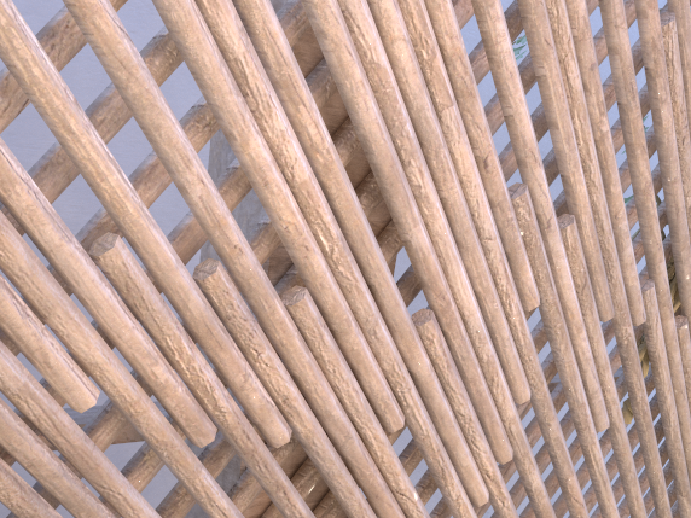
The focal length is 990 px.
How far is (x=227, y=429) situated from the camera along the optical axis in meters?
1.16

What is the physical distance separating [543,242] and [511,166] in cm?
12

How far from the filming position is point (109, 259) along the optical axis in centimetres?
102

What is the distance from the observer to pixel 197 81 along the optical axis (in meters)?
1.09

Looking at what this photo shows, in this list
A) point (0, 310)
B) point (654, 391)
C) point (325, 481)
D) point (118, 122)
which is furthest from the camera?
point (654, 391)

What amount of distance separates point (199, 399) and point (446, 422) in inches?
18.3

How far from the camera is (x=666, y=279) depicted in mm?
1871

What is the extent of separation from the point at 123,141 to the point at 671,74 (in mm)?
1483

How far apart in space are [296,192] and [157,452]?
1.08 feet

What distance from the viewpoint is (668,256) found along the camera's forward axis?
6.54 feet

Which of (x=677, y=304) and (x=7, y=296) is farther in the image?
(x=677, y=304)

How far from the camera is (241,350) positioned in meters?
1.18

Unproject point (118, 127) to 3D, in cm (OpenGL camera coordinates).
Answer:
(-23, 12, -108)

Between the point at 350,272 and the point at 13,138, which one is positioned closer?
the point at 350,272

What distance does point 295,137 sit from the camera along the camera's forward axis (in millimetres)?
1177

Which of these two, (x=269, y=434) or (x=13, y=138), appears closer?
(x=269, y=434)

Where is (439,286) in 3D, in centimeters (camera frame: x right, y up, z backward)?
(13, -4, -140)

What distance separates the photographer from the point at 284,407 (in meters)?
1.23

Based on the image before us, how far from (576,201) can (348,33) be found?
0.55m

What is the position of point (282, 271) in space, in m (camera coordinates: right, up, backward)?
(-0.08, -0.02, -1.31)

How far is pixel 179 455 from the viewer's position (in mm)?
1110

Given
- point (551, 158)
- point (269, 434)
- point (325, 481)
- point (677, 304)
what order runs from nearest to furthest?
point (269, 434) → point (325, 481) → point (551, 158) → point (677, 304)

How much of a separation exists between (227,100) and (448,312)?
475 millimetres
